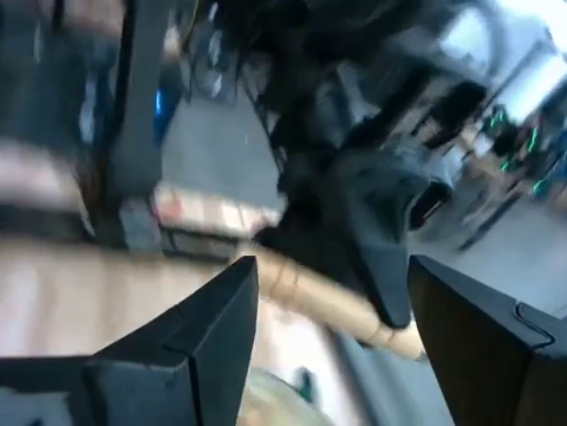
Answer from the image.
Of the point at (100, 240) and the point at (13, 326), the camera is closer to the point at (13, 326).
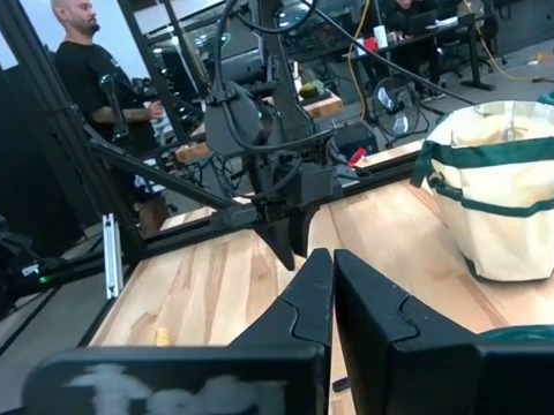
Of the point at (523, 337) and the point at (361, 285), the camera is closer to the point at (361, 285).
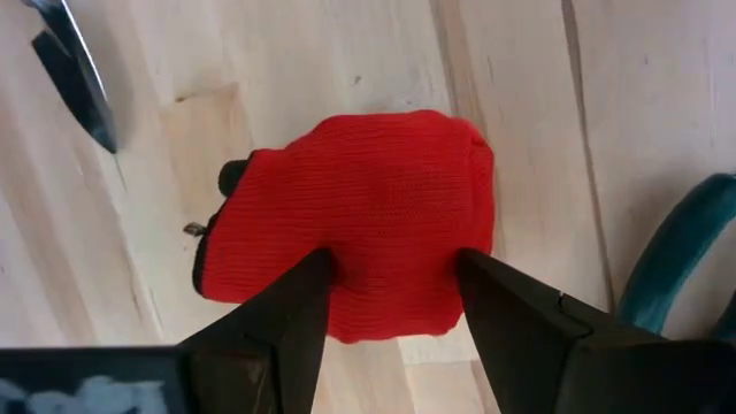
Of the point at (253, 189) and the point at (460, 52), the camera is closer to the point at (253, 189).
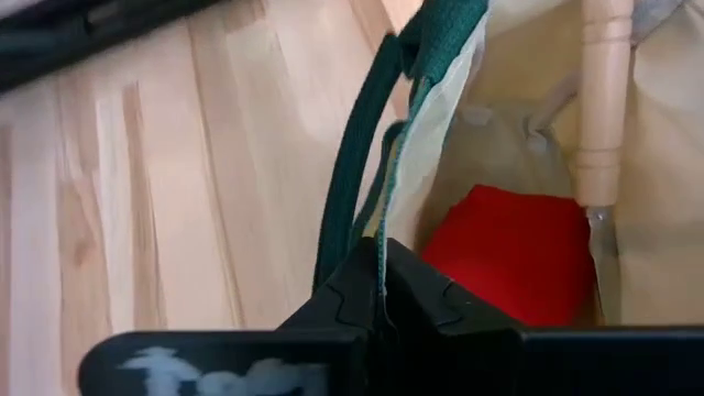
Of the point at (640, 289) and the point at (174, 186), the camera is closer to the point at (640, 289).
